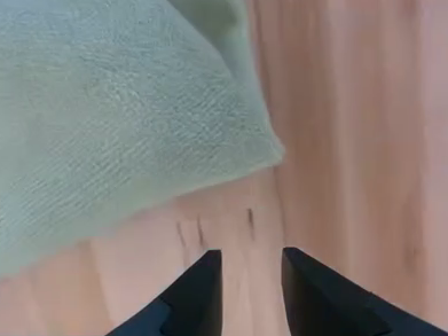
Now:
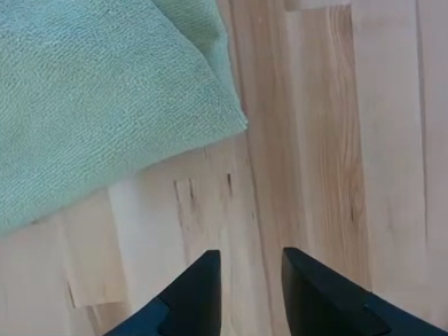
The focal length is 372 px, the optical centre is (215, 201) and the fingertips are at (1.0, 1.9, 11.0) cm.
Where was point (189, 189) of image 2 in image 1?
[198, 232]
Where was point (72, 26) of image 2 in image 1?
[15, 11]
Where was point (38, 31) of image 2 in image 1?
out of view
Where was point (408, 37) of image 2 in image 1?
out of view
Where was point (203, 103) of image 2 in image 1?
[221, 127]
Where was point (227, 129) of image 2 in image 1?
[254, 160]
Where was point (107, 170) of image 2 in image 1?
[83, 222]
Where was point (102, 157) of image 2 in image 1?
[75, 208]
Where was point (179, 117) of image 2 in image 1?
[186, 148]
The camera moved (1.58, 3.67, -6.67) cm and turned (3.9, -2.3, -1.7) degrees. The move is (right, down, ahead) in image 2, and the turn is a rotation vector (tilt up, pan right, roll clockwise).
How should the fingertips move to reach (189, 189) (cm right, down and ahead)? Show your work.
Same point in image 1: (198, 232)
Lens distortion: small
With the camera's turn undone = (198, 232) rotated by (-3.9, 2.3, 1.7) degrees = (212, 257)
Shift in y = 257 - 189 = 68 px
Pixels from centre = 257 - 201 = 56 px
Depth = (focal length * move down - pixels from centre * move ahead) / shift = (372 * 3.67 - 56 * (-6.67)) / 68 = (1365.24 - (-373.52)) / 68 = 1738.76 / 68 = 25.6 cm
Right of the camera = (x - centre x) * depth / focal length = (189 - 215) * 25.6 / 372 = -1.8 cm
Down from the camera = (y - centre y) * depth / focal length = (189 - 201) * 25.6 / 372 = -0.8 cm
Offset = (right, down, depth) - fingertips = (-1.8, -0.8, 25.6) - (1.0, 1.9, 11.0) = (-2.8, -2.7, 14.6) cm
Between the fingers? no
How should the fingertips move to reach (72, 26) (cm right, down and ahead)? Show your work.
Same point in image 1: (15, 11)
Lens distortion: small
With the camera's turn undone = (15, 11) rotated by (-3.9, 2.3, 1.7) degrees = (45, 40)
Shift in x = 45 - 72 = -27 px
Pixels from centre = 45 - 215 = -170 px
Depth = (focal length * move right - pixels from centre * move ahead) / shift = (372 * 1.58 - (-170) * (-6.67)) / (-27) = (587.76 - 1133.9) / (-27) = -546.14 / (-27) = 20.2 cm
Right of the camera = (x - centre x) * depth / focal length = (72 - 215) * 20.2 / 372 = -7.8 cm
Down from the camera = (y - centre y) * depth / focal length = (26 - 201) * 20.2 / 372 = -9.5 cm
Offset = (right, down, depth) - fingertips = (-7.8, -9.5, 20.2) - (1.0, 1.9, 11.0) = (-8.8, -11.4, 9.2) cm
Between the fingers? no
